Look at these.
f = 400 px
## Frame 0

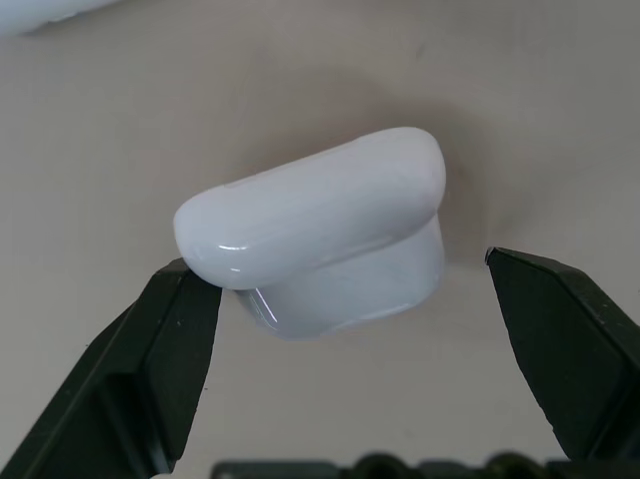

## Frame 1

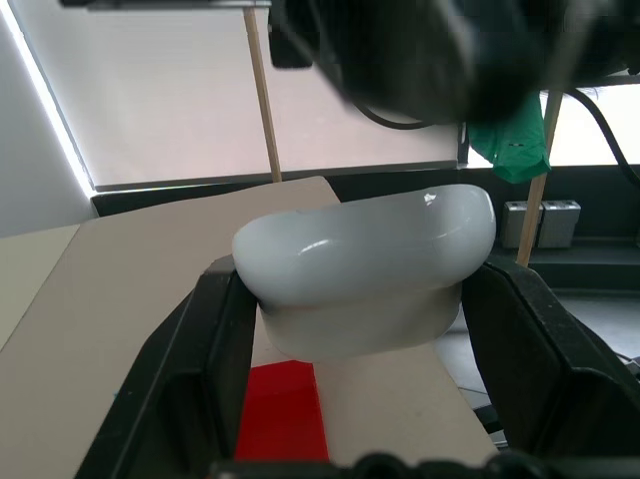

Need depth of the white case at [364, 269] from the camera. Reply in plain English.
Somewhere near 76 mm.

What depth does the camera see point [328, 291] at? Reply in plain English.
About 78 mm from the camera.

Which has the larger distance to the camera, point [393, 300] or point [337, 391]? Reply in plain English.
Point [337, 391] is the more distant one.

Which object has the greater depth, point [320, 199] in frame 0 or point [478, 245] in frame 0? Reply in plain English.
I think point [478, 245] in frame 0.

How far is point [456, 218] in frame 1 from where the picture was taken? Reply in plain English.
75 mm, roughly.

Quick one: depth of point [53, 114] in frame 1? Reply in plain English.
Somewhere near 1169 mm.

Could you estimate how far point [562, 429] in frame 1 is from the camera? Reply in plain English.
63 mm from the camera.

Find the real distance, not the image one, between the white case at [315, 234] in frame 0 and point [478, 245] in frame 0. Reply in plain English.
The distance is about 50 mm.

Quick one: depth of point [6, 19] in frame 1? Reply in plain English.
Its depth is about 1021 mm.

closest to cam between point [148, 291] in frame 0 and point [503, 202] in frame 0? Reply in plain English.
The closer one is point [148, 291] in frame 0.

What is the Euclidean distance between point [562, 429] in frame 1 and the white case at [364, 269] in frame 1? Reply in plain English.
Approximately 42 mm.

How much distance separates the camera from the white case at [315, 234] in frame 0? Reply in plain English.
The camera is 73 mm from the white case at [315, 234] in frame 0.

